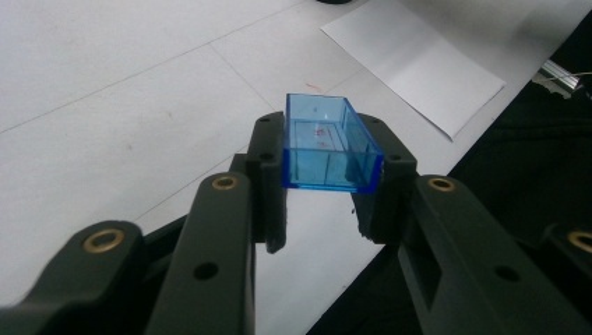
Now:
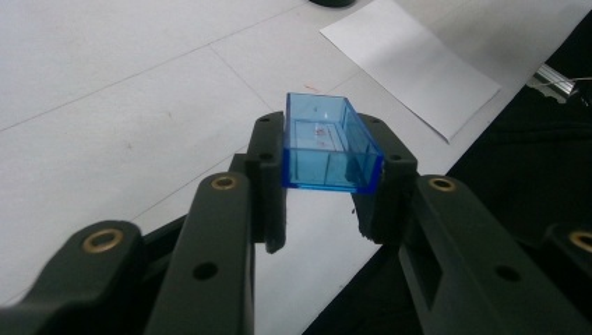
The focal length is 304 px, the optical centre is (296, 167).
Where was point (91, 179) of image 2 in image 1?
[92, 180]
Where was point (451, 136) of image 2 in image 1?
[454, 133]
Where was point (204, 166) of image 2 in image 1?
[205, 167]
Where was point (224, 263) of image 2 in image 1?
on the gripper
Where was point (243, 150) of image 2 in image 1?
[244, 150]
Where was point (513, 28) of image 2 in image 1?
[517, 23]
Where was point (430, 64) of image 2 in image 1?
[433, 61]
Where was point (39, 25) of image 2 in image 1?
[39, 26]
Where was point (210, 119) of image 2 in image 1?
[210, 118]
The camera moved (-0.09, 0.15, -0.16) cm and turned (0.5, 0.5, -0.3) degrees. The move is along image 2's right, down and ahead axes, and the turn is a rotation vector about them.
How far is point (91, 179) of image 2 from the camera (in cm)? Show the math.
Same point in image 1: (92, 180)
Lens distortion: small
Without the rotation = (92, 180) rotated by (-0.5, -0.5, 0.3) degrees = (88, 182)
Disparity in x = 88 - 91 = -3 px, too small to triangulate
Depth ≈ 17.4 cm
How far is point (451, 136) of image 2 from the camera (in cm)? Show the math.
Same point in image 1: (454, 133)
Lens distortion: small
Without the rotation = (454, 133) rotated by (-0.5, -0.5, 0.3) degrees = (451, 137)
Disparity in y = 137 - 136 = 1 px, too small to triangulate
Depth ≈ 24.6 cm
